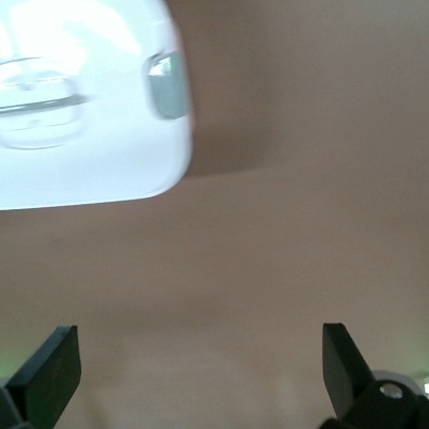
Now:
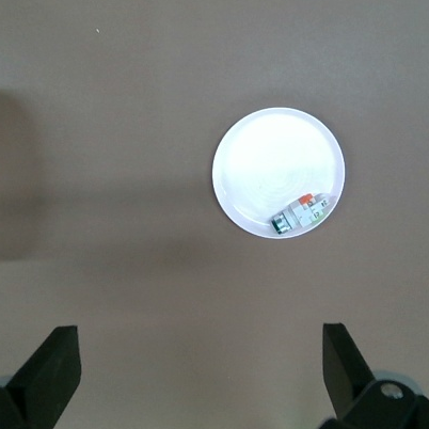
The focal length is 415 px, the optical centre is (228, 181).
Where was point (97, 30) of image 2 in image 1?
out of view
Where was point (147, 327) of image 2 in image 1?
[393, 225]
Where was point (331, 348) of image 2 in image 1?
on the gripper
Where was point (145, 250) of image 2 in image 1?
[390, 141]
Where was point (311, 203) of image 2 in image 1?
out of view
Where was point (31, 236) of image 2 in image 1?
[260, 142]
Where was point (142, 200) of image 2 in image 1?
[385, 84]
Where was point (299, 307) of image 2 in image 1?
out of view
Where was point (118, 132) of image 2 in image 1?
[355, 8]
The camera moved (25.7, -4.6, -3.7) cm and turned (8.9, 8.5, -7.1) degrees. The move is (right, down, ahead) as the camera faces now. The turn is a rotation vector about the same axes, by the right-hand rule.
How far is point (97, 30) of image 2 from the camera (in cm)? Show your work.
Same point in image 1: out of view, so can't triangulate
Depth: about 57.5 cm
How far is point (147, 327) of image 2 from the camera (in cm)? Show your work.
Same point in image 1: (393, 225)
Lens distortion: small
With the camera's turn undone = (393, 225) rotated by (-8.9, -8.5, 7.1) degrees = (319, 305)
Shift in x = 319 - 147 = 172 px
Pixels from centre = 319 - 228 = 91 px
Depth = (focal length * move right - pixels from centre * move ahead) / shift = (415 * 25.7 - 91 * (-3.7)) / 172 = (10665.5 - (-336.7)) / 172 = 11002.2 / 172 = 64.0 cm
